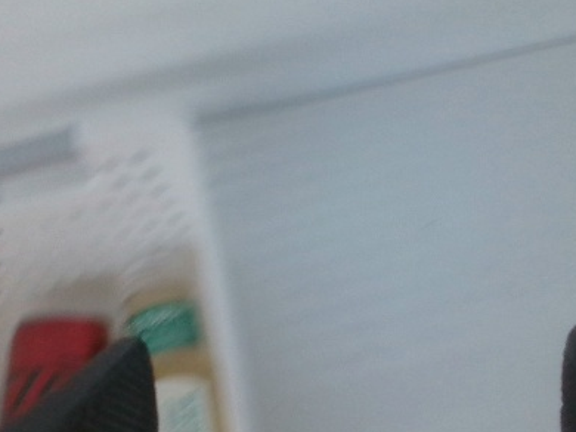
Could you estimate how far the tea bottle @ x=180, y=417 is from the camera?
[a] 7.7 inches
[b] 13.5 inches
[c] 24.0 inches
b
The tea bottle @ x=180, y=417, left or right of the fingertips, and how much?
[a] 3.3 inches to the right
[b] 3.3 inches to the left
b
